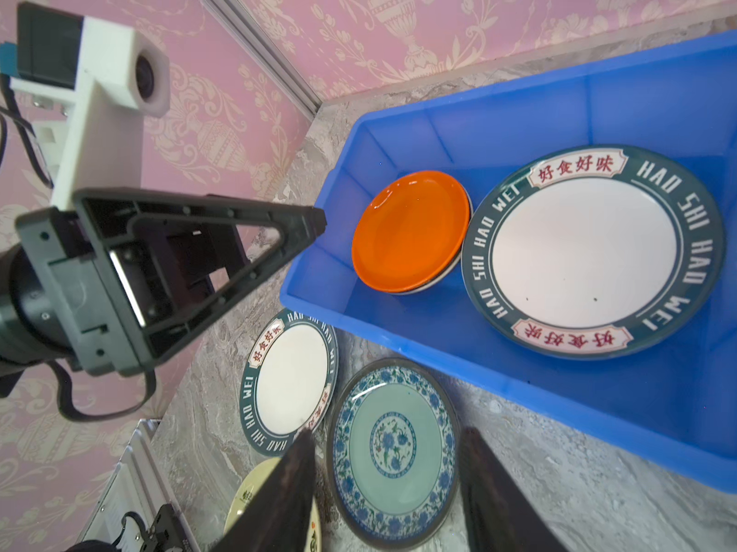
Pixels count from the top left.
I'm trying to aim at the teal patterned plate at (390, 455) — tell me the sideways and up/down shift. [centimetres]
right by 0.8 / down by 20.4
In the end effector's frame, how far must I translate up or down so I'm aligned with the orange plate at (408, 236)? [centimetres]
down by 4.7
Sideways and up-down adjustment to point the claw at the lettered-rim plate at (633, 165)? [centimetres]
right by 20.8 / up by 4.3
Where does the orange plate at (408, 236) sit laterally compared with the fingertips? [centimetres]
right by 3.2
